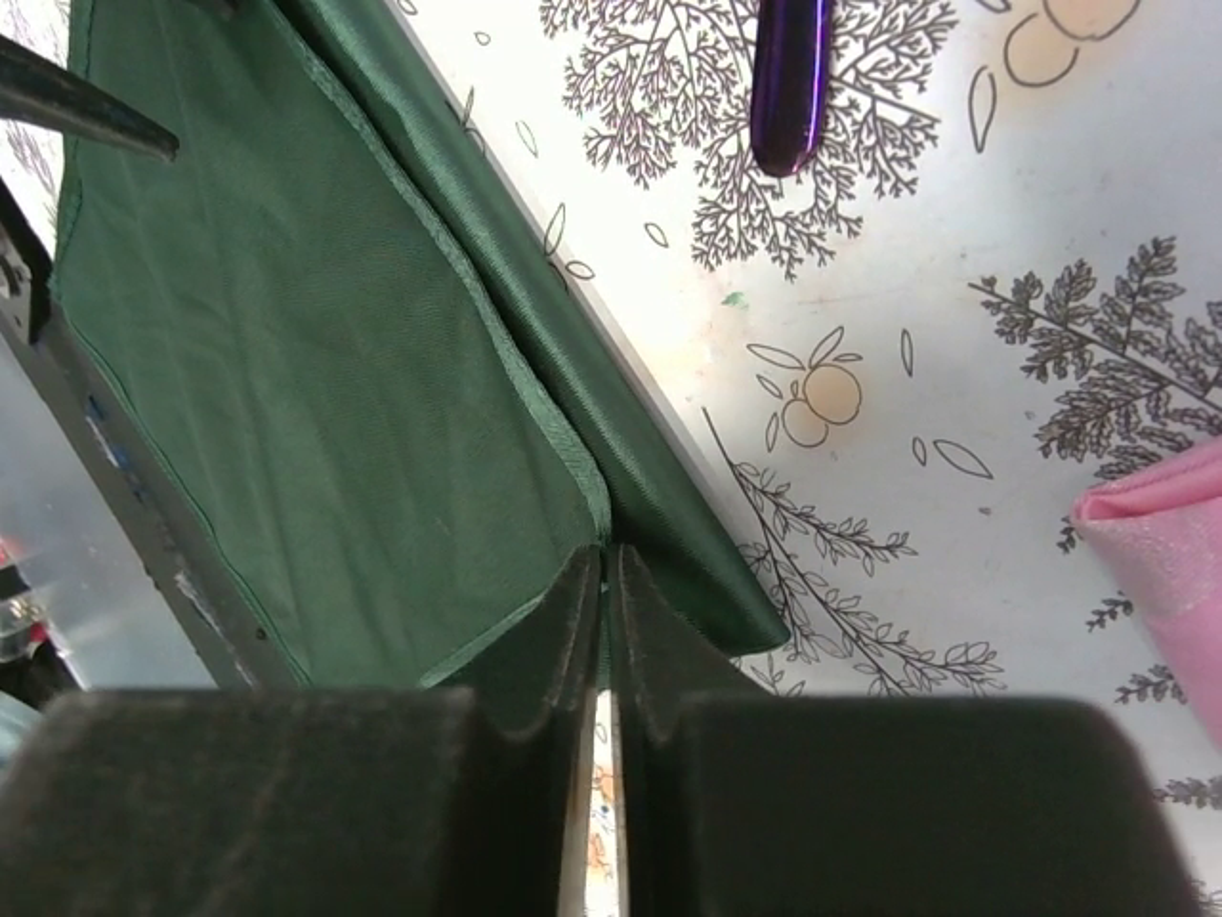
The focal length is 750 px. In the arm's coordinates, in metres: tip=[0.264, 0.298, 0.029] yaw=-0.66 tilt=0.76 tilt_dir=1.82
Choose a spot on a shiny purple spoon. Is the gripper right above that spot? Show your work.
Shiny purple spoon: at (795, 27)
Spot straight below the gripper: (642, 537)
Gap right in the image ≈ 0.027 m
Gap up in the image ≈ 0.092 m
Image right, in the arm's axes = (cos(yaw), sin(yaw)) = (cos(-0.66), sin(-0.66)) = (0.790, -0.613)
Image up, in the arm's axes = (-sin(yaw), cos(yaw)) = (0.613, 0.790)
Move = gap right * image right + gap up * image up = 0.027 * (0.790, -0.613) + 0.092 * (0.613, 0.790) = (0.078, 0.056) m
New position = tip + move = (0.264, 0.298) + (0.078, 0.056) = (0.342, 0.354) m
Distance to move = sqrt(0.078^2 + 0.056^2) = 0.096 m
Lined up (within 0.02 m)? 0.096 >= 0.02, so no
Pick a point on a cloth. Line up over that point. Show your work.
Cloth: at (1152, 524)
Spot straight below the gripper: (642, 537)
Gap right in the image ≈ 0.082 m
Gap up in the image ≈ 0.037 m
Image right, in the arm's axes = (cos(yaw), sin(yaw)) = (cos(-0.66), sin(-0.66)) = (0.790, -0.613)
Image up, in the arm's axes = (-sin(yaw), cos(yaw)) = (0.613, 0.790)
Move = gap right * image right + gap up * image up = 0.082 * (0.790, -0.613) + 0.037 * (0.613, 0.790) = (0.087, -0.021) m
New position = tip + move = (0.264, 0.298) + (0.087, -0.021) = (0.351, 0.277) m
Distance to move = sqrt(0.087^2 + (-0.021)^2) = 0.089 m
Lined up before the move (within 0.02 m)? 0.089 >= 0.02, so no
